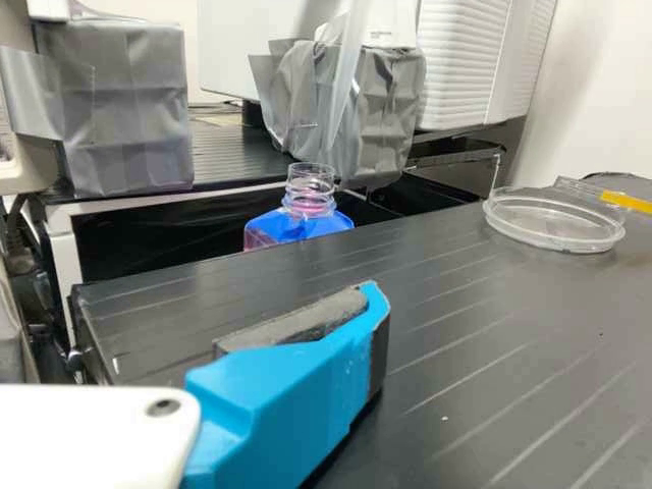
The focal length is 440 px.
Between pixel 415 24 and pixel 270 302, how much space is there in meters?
0.315

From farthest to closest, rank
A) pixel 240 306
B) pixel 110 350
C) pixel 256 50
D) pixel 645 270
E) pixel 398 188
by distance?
1. pixel 398 188
2. pixel 256 50
3. pixel 645 270
4. pixel 240 306
5. pixel 110 350

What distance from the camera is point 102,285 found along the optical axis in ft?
0.713

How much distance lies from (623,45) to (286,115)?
0.478 meters

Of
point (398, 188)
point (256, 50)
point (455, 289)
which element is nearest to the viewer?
point (455, 289)

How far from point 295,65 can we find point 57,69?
23.7 cm

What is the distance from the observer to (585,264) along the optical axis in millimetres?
290

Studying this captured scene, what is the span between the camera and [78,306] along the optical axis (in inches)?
7.92

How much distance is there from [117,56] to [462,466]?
313mm

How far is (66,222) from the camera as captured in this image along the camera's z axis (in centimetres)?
32.1

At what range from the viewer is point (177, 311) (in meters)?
0.203

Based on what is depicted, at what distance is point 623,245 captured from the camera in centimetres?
32.9

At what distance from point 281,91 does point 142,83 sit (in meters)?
0.218

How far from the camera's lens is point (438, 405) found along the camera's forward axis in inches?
6.27

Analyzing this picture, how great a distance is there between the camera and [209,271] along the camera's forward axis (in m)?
0.239

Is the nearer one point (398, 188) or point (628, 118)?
point (628, 118)

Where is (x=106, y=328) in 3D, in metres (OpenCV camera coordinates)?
(-0.091, 0.035, 0.187)

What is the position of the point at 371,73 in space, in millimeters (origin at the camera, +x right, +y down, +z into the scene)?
(40, -151, 394)

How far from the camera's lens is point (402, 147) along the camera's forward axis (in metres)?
0.463

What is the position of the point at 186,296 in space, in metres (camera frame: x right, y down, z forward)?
(-0.067, 0.025, 0.214)

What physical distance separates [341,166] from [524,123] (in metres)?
0.453

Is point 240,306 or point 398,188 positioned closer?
point 240,306

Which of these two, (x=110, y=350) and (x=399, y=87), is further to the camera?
(x=399, y=87)
